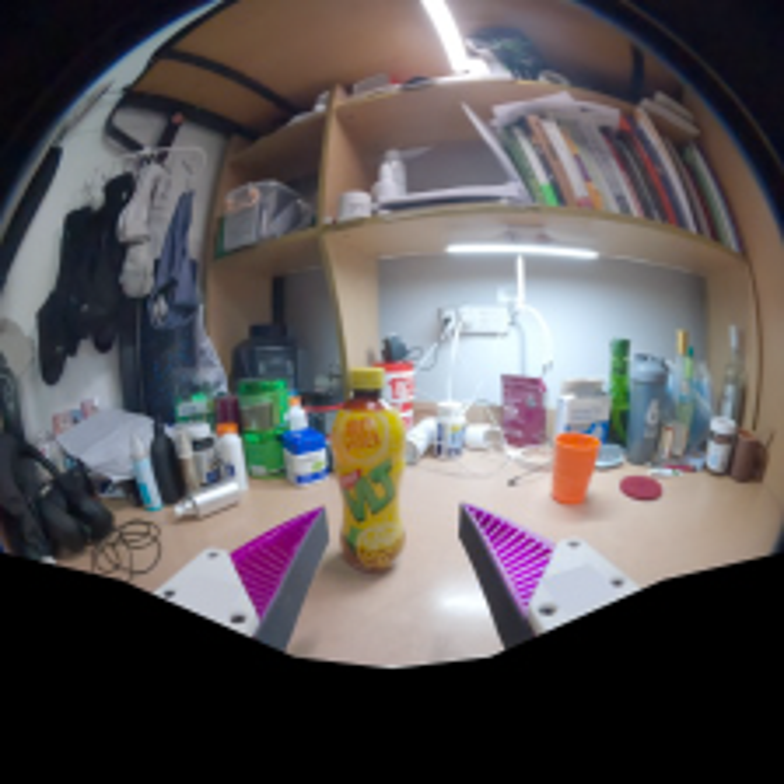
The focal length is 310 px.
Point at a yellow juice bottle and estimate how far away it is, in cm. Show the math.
Pixel: (369, 484)
Edges: (337, 469), (400, 469)
Size in the image = 400 - 337 = 63 px
Actual size ≈ 5.5 cm
Depth = focal length × actual size / size in the image = 310 × 5.5 / 63 = 27.1 cm
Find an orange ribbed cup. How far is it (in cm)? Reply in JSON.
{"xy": [579, 467], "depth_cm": 36.5}
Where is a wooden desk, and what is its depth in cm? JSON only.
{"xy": [404, 603], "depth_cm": 23.2}
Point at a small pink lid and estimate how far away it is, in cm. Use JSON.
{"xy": [642, 488], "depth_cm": 36.1}
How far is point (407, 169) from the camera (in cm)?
78.9
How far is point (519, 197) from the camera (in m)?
0.341
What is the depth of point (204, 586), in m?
0.064
